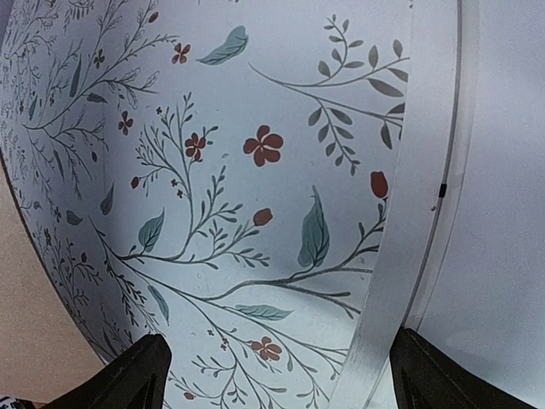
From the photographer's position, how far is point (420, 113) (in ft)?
0.263

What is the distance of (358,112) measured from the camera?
0.323 feet

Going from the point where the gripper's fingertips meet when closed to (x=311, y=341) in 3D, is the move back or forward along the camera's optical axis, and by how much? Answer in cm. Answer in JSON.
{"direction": "forward", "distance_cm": 2.7}

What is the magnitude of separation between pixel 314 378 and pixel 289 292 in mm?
48

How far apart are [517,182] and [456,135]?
2.8 centimetres

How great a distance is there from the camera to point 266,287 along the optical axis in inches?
4.92

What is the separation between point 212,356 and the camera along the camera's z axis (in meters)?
0.148

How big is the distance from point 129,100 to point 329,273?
14.3 cm

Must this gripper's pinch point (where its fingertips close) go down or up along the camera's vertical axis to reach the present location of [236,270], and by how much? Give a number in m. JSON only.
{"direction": "up", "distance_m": 0.021}

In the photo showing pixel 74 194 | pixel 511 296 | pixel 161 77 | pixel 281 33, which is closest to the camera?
pixel 511 296

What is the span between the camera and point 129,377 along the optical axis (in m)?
0.065

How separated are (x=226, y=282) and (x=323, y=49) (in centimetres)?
11.1

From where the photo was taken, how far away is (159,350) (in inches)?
3.44

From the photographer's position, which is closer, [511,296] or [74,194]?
[511,296]

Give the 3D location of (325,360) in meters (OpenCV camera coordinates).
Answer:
(0.024, 0.072, 0.118)

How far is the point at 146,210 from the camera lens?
0.151 meters

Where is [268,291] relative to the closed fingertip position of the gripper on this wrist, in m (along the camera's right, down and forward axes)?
(-0.004, -0.013, 0.032)

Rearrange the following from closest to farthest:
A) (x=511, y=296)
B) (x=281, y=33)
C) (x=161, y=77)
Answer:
(x=511, y=296), (x=281, y=33), (x=161, y=77)

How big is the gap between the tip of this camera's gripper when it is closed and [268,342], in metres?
0.039

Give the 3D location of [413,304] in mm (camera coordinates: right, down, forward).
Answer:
(52, 38, 95)

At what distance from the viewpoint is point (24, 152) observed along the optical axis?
0.787 ft

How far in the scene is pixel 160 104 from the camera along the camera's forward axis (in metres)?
0.137

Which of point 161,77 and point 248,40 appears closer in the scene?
point 248,40

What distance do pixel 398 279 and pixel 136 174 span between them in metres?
0.141

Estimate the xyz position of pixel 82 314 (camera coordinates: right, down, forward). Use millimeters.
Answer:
(-180, 105, 218)
